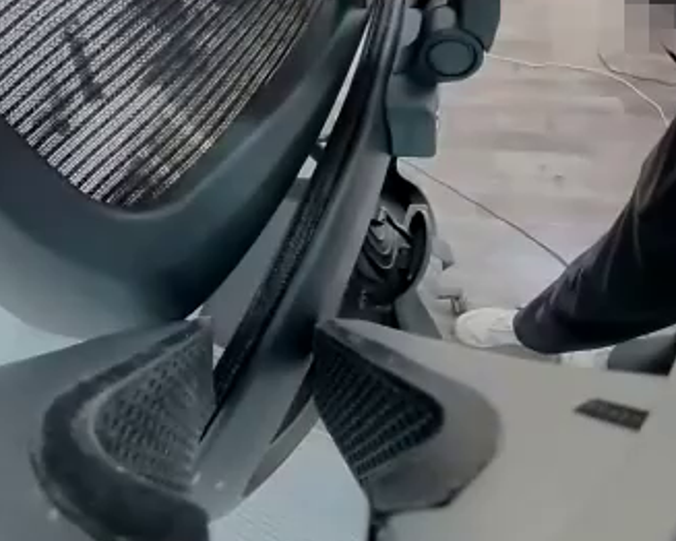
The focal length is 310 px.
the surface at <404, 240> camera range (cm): 40.7
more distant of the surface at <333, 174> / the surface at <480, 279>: surface at <480, 279>
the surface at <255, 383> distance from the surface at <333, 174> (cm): 8.1
